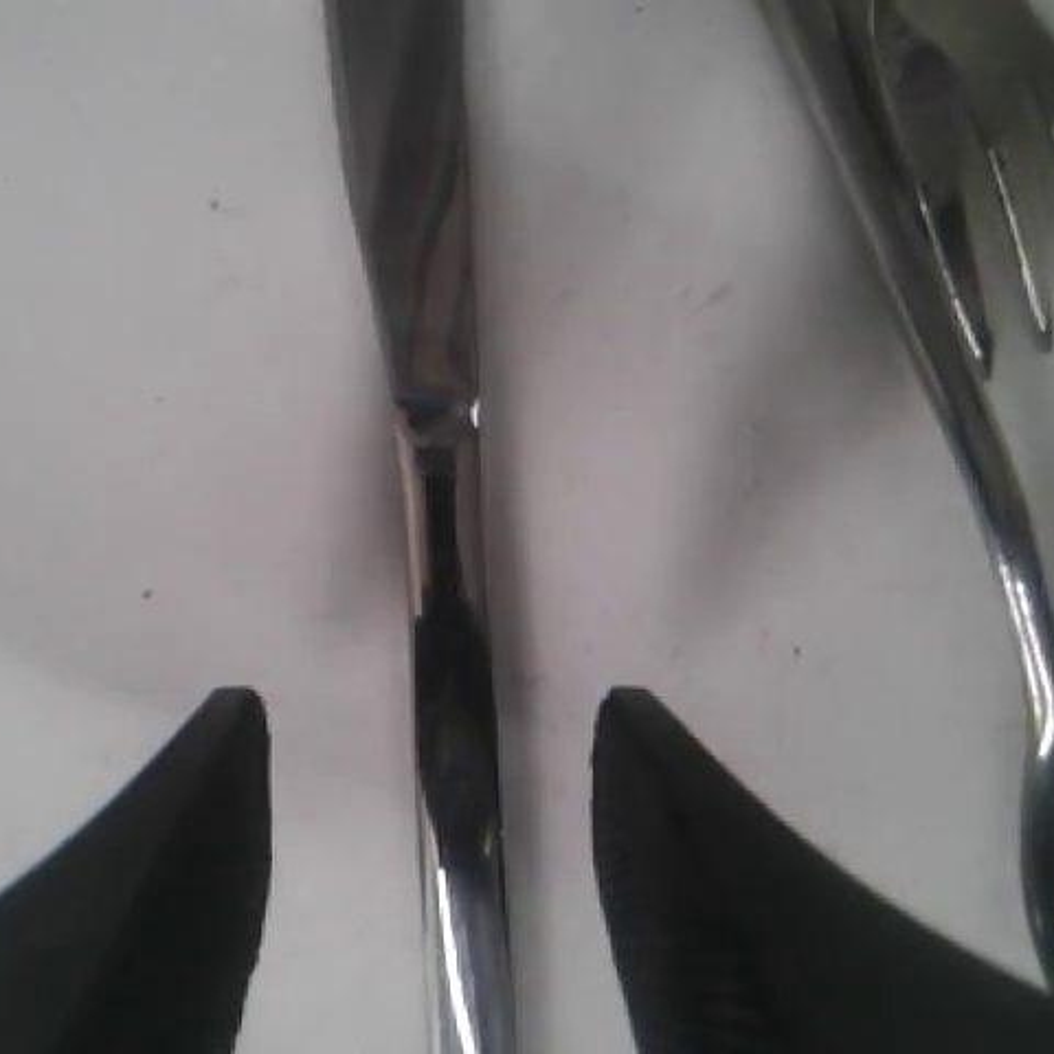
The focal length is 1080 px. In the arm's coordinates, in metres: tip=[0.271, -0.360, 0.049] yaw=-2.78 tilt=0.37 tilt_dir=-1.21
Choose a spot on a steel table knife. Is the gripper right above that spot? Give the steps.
Steel table knife: pixel (394, 49)
Spot straight below the gripper: (431, 733)
Offset right in the image ~ -0.005 m
Offset up in the image ~ 0.085 m
Image right, in the arm's axes = (cos(yaw), sin(yaw)) = (cos(-2.78), sin(-2.78)) = (-0.935, -0.354)
Image up, in the arm's axes = (-sin(yaw), cos(yaw)) = (0.354, -0.935)
Move = offset right * image right + offset up * image up = -0.005 * (-0.935, -0.354) + 0.085 * (0.354, -0.935) = (0.035, -0.078) m
Target = tip + move = (0.271, -0.360) + (0.035, -0.078) = (0.306, -0.438) m
Length of the move = sqrt(0.035**2 + (-0.078)**2) = 0.085 m
Lined up (within 0.02 m)? 0.085 >= 0.02, so no
